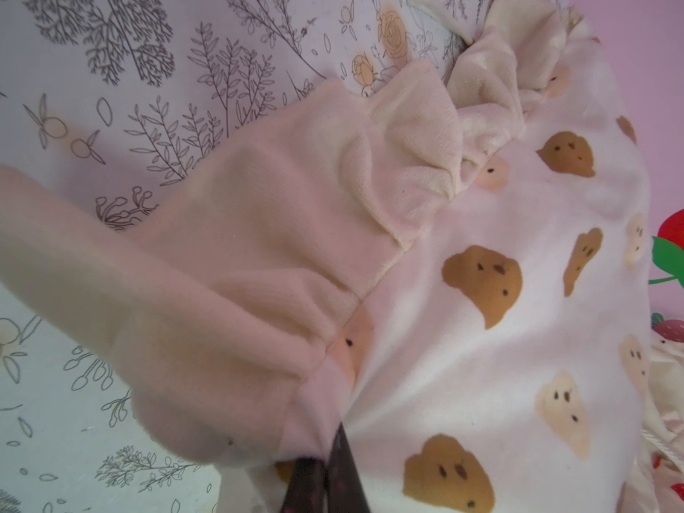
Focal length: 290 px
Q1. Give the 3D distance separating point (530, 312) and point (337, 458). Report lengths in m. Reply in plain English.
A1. Looks like 0.123 metres.

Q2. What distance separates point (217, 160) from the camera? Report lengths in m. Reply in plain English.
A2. The depth is 0.130 metres.

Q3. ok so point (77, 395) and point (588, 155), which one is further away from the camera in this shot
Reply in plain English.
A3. I'd go with point (588, 155).

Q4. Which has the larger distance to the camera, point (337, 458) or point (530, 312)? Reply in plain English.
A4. Probably point (530, 312).

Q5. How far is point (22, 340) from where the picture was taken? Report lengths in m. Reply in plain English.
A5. The camera is 0.102 metres from point (22, 340).

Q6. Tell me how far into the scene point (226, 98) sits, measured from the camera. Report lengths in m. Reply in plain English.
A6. Its depth is about 0.139 metres.

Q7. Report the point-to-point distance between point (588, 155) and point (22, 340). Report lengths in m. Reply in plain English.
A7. I get 0.342 metres.

